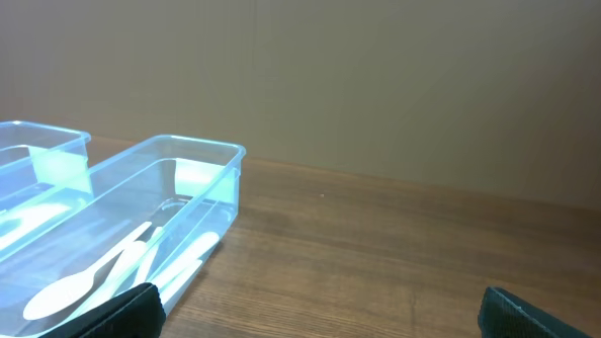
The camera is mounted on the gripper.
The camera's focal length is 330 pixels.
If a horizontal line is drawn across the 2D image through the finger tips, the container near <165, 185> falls above it.
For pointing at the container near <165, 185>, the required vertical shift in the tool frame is down.
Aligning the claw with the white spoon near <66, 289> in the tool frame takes 0.249 meters to the left and 0.157 meters down.
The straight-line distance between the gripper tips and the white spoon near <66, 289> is 0.341 meters.
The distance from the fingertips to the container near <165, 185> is 0.442 meters.
